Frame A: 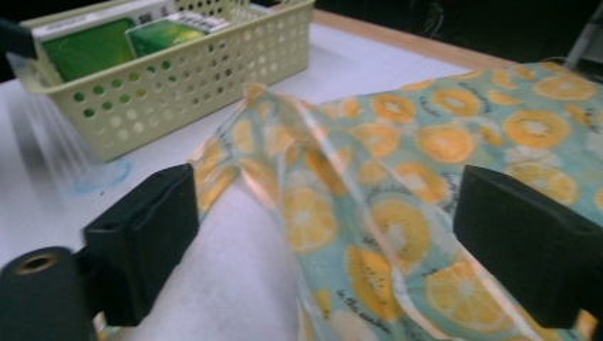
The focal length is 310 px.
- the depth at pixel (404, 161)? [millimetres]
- 258 mm.
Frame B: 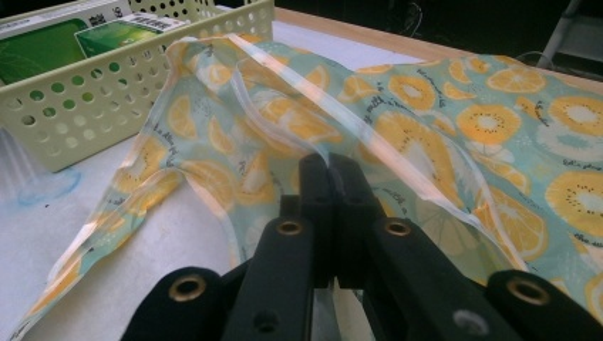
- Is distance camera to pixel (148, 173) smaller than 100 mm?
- No
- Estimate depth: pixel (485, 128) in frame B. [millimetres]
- 253 mm from the camera.
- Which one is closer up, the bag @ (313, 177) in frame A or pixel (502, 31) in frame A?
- The bag @ (313, 177) in frame A sits closer.
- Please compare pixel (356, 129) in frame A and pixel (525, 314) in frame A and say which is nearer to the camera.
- Pixel (525, 314) in frame A is nearer.
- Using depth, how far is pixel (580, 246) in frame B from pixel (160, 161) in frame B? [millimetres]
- Roughly 273 mm.
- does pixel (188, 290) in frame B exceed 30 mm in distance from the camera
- Yes
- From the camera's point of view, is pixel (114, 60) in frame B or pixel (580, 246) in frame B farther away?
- Pixel (114, 60) in frame B is further away.
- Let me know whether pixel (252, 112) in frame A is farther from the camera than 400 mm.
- No
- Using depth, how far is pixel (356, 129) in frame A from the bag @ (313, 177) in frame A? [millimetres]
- roughly 87 mm
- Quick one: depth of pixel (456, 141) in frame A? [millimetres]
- 267 mm from the camera.
